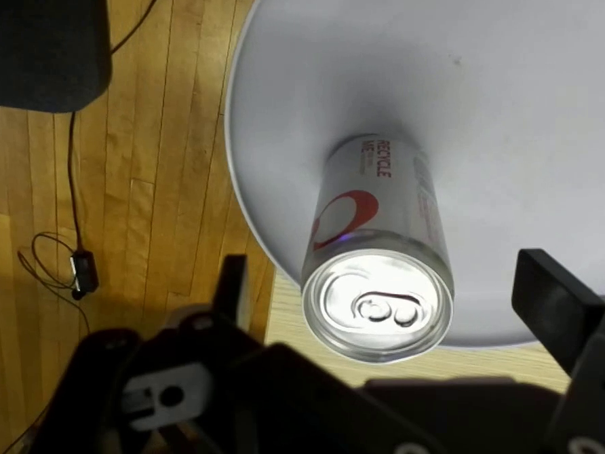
<question>Jaw opening for the silver can in cm? Leave out the unit.</question>
<answer>5.5</answer>
<question>Depth to the silver can, please. [cm] Leave out the unit.</question>
<answer>17.6</answer>
<question>Can you tell me which is farther away, the lid or the plate?</question>
<answer>plate</answer>
